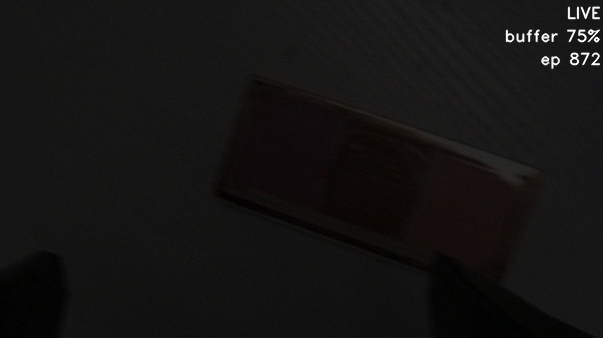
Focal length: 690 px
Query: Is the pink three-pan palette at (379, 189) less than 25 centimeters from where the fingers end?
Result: Yes
